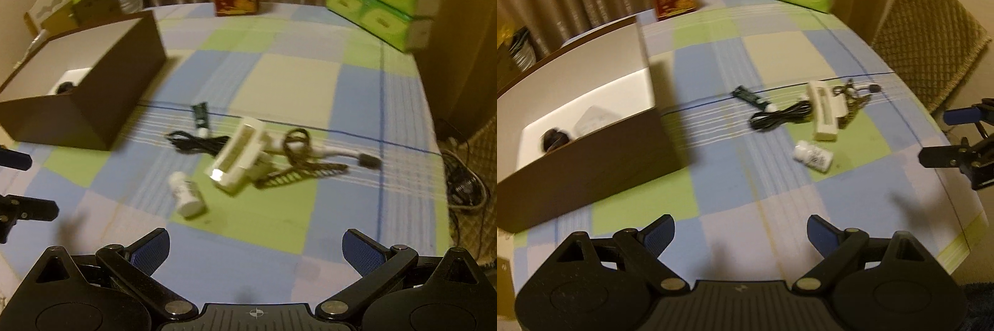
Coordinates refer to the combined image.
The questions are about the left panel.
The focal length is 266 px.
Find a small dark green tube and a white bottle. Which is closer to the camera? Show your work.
Small dark green tube: pixel (200, 115), depth: about 37.1 cm
White bottle: pixel (187, 193), depth: about 27.4 cm
Compare the depths: 27.4 < 37.1
Closer to the camera: white bottle
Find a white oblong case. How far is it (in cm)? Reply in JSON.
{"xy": [239, 153], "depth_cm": 29.7}
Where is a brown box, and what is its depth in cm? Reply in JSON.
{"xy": [90, 120], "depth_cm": 30.9}
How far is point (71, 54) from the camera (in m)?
0.494
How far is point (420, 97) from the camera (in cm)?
37.2
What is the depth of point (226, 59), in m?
0.470
